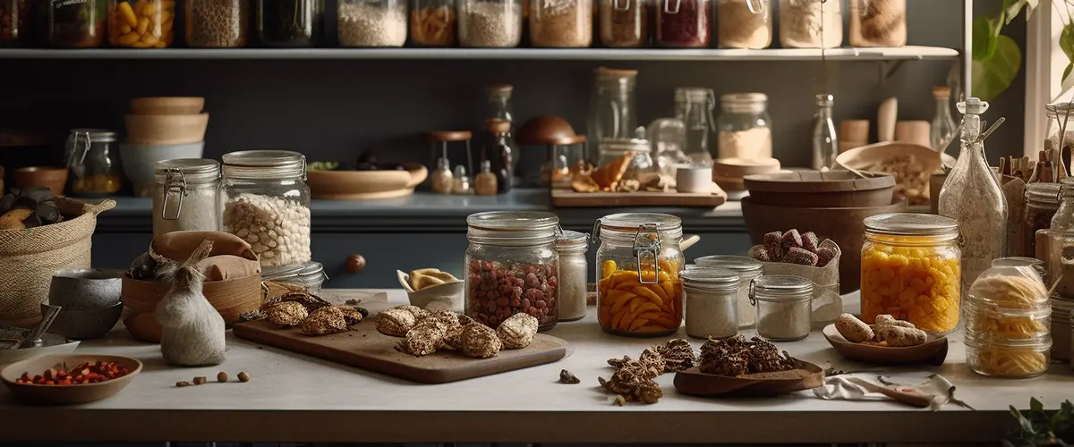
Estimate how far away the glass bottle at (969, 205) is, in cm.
196.6
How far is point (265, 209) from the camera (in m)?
2.21
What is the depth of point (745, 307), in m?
1.97
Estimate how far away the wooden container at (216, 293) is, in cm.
190.3
